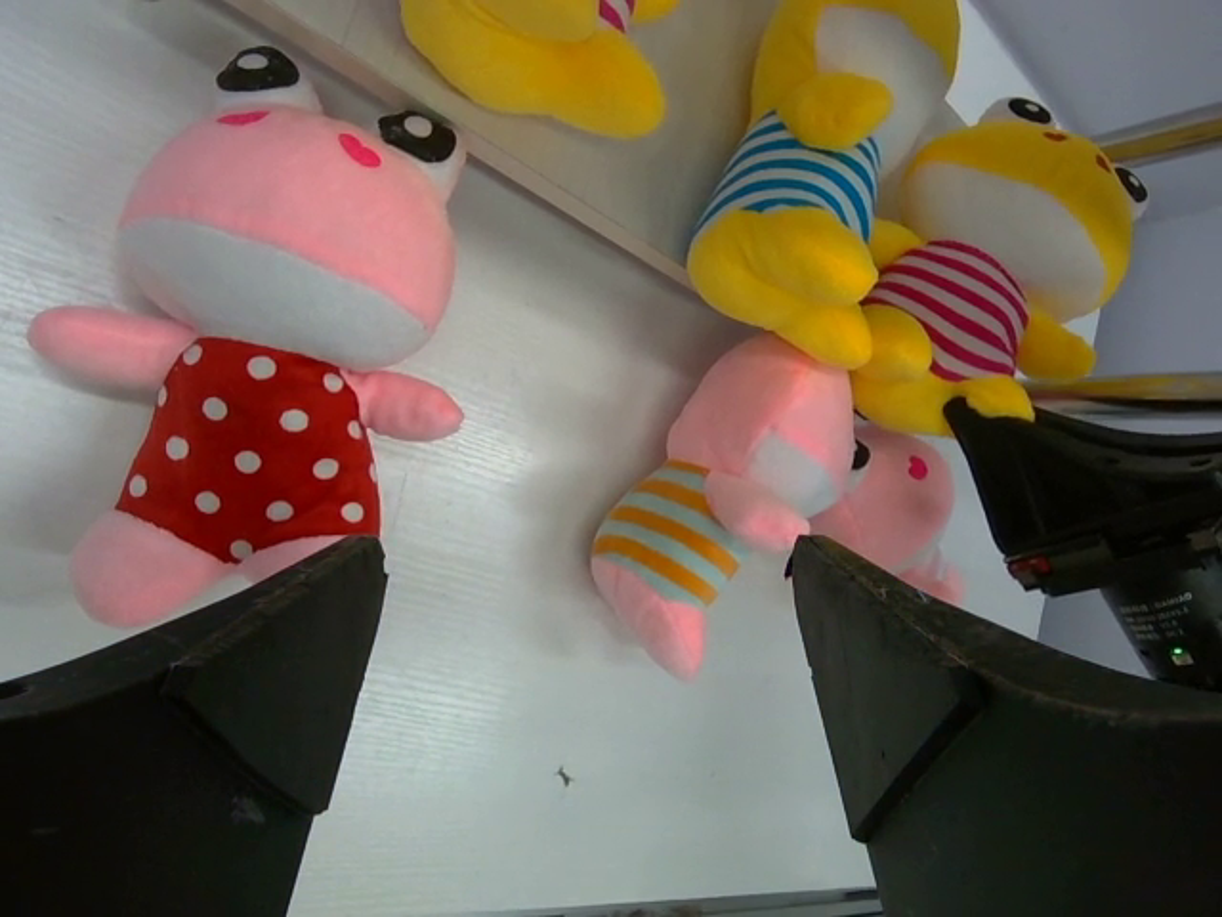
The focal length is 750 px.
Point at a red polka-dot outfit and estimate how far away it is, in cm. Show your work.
Location: (252, 463)
Edge pixels: (154, 417), (379, 500)
Size in the image = sqrt((379 - 154)^2 + (500 - 417)^2) = 240 px
True size ≈ 7.9 cm
Distance from the camera = focal length * true size / size in the image = 750 * 7.9 / 240 = 24.7 cm
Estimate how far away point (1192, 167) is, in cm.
73.6
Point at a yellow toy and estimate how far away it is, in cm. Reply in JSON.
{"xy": [854, 75], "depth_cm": 30.1}
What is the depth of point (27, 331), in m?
0.23
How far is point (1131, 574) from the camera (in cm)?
31.6
